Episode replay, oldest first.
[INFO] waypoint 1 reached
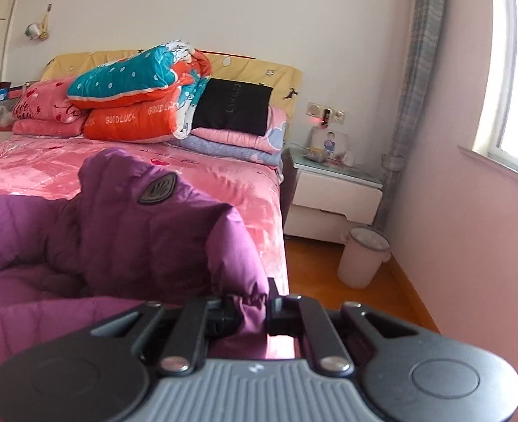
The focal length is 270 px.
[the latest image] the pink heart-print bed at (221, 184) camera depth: 0.911 m
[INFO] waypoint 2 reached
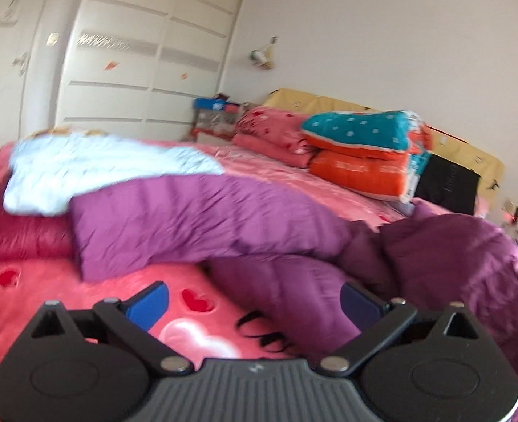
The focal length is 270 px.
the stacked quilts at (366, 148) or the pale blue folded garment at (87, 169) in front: the pale blue folded garment
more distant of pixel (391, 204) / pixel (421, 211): pixel (391, 204)
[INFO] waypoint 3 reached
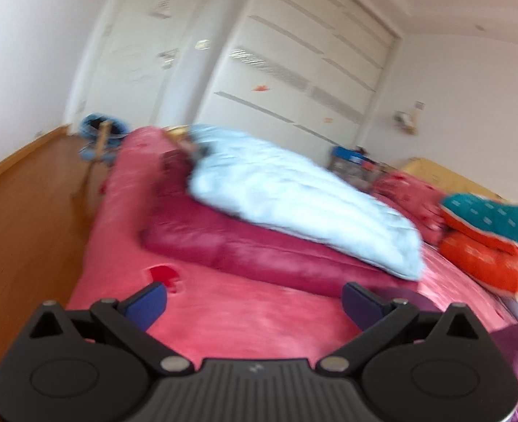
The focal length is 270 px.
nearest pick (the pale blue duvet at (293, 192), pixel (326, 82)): the pale blue duvet at (293, 192)
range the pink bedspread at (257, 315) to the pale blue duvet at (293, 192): 0.149 m
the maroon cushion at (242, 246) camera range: 0.305 m
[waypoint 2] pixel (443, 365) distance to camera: 0.048 m
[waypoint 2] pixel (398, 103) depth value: 1.563 m
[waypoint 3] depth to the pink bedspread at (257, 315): 0.269 m
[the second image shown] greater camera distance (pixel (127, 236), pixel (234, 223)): pixel (234, 223)
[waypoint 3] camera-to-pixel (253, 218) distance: 0.310 m
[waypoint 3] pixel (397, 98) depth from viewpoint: 2.209 m
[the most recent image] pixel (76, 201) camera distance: 1.143 m
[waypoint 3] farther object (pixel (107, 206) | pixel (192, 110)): pixel (192, 110)
